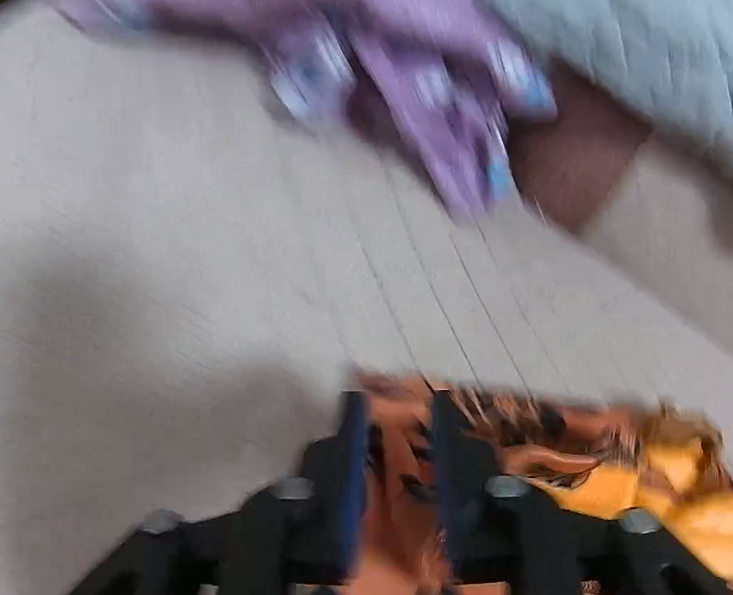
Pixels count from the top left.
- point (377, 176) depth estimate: 0.298 metres
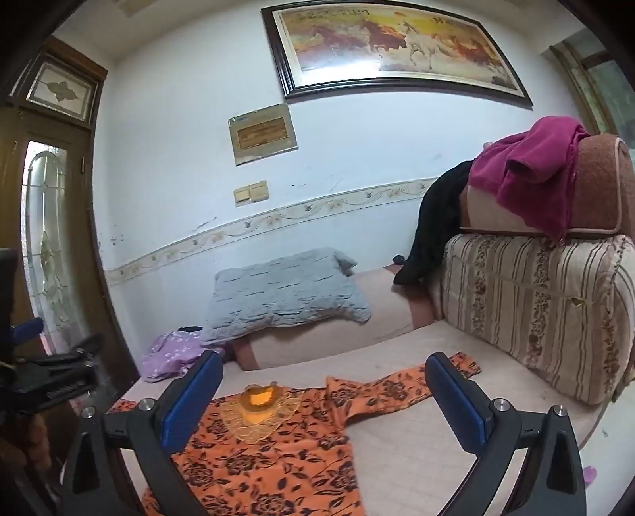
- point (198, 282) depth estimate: 1.117 metres
